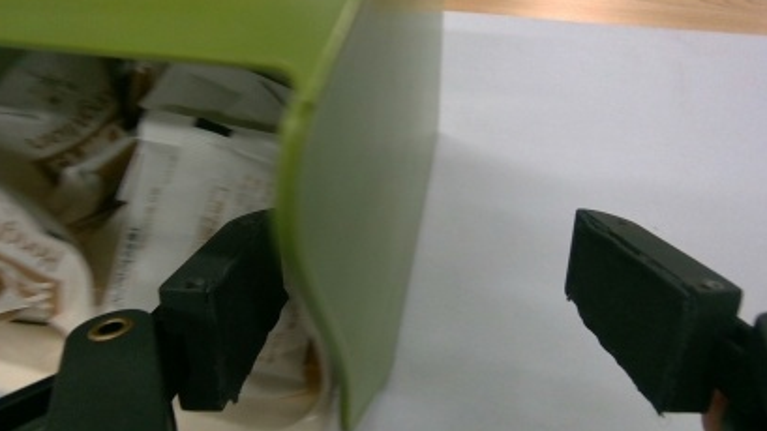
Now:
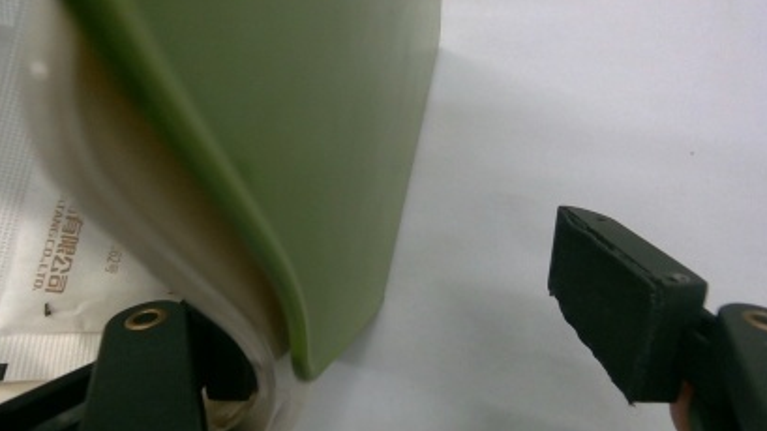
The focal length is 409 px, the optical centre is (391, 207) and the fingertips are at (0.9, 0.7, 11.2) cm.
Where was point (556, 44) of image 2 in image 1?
[539, 130]
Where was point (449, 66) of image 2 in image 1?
[448, 149]
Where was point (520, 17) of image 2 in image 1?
[507, 107]
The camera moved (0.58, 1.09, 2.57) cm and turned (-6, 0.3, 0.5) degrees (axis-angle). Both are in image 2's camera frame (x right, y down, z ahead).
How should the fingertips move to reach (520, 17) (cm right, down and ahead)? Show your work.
Match in image 1: (507, 107)
Lens distortion: small
Without the rotation = (507, 107) rotated by (6, -0.3, -0.5) degrees = (507, 59)
Shift in y = 59 - 17 = 42 px
Pixels from centre = 59 - 207 = -148 px
Depth = (focal length * move down - pixels from centre * move ahead) / shift = (409 * 1.09 - (-148) * 2.57) / 42 = (445.81 - (-380.36)) / 42 = 826.17 / 42 = 19.7 cm
Right of the camera = (x - centre x) * depth / focal length = (520 - 391) * 19.7 / 409 = 6.2 cm
Down from the camera = (y - centre y) * depth / focal length = (17 - 207) * 19.7 / 409 = -9.2 cm
From the fingertips = (right, down, depth) - fingertips = (6.2, -9.2, 19.7) - (0.9, 0.7, 11.2) = (5.3, -9.9, 8.5) cm
Would closing now pinch that exact spot? no
